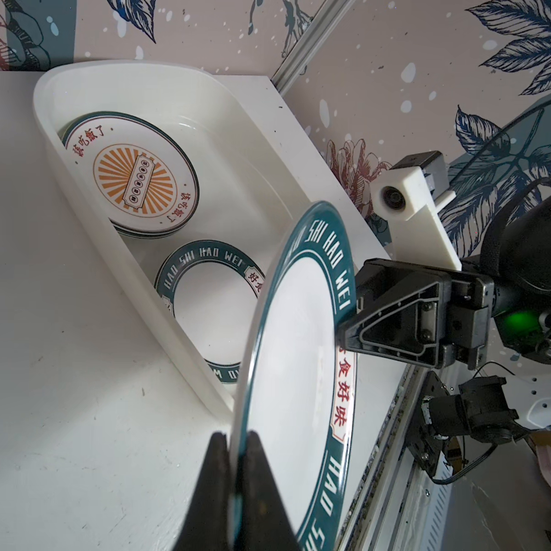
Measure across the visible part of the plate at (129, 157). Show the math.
True span ≈ 18.2 cm
Edge pixels: (99, 111), (175, 230)
Span in pixels = √((175 − 99)² + (230 − 111)²) = 141 px
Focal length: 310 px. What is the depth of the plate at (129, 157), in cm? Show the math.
Depth = focal length × true span / span in pixels = 310 × 18.2 / 141 = 40.0 cm
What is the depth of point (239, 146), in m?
0.527
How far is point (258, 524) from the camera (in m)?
0.062
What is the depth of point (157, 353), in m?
0.362
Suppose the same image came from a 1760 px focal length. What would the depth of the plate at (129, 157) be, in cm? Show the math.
Depth = focal length × true span / span in pixels = 1760 × 18.2 / 141 = 227.2 cm
